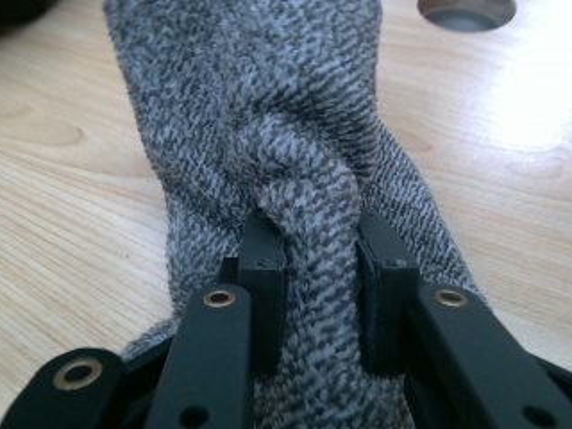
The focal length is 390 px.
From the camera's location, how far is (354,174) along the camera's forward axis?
0.093 m

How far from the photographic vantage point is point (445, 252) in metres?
0.102

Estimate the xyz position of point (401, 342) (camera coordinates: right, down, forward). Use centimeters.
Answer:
(2.2, 2.5, 7.6)

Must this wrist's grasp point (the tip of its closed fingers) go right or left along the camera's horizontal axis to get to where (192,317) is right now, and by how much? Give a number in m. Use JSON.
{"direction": "left", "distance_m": 0.022}

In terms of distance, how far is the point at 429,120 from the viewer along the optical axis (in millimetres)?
170

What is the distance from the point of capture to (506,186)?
14.9 centimetres

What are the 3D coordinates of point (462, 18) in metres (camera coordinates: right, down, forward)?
(0.096, -0.107, 0.213)

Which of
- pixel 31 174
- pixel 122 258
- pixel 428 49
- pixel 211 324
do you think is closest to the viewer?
pixel 211 324

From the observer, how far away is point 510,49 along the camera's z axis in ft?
0.623

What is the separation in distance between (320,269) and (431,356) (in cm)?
2.7

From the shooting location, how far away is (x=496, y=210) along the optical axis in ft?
0.473

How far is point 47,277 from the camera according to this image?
0.474 feet

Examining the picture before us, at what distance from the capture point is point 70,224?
0.514 ft

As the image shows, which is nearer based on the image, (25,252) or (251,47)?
(251,47)

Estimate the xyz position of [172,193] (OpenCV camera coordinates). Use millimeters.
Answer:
(-30, -6, 104)

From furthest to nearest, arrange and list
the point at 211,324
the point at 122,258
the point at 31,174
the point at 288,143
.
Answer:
the point at 31,174 > the point at 122,258 > the point at 288,143 > the point at 211,324

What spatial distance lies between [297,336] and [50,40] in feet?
0.805

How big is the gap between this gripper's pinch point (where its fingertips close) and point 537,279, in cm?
8.0

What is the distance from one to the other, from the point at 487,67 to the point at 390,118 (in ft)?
0.188

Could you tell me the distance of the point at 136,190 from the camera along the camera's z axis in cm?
16.3

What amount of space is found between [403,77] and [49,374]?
0.181m

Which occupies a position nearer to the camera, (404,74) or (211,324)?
(211,324)

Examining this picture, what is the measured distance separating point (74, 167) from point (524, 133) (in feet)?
0.641

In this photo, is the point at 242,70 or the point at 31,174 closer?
the point at 242,70

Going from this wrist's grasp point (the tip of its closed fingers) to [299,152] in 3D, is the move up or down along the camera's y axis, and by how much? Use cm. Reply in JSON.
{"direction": "up", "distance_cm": 2.0}

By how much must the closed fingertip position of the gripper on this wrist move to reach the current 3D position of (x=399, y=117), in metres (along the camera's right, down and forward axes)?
(0.043, -0.050, 0.060)

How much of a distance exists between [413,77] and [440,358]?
0.515 ft
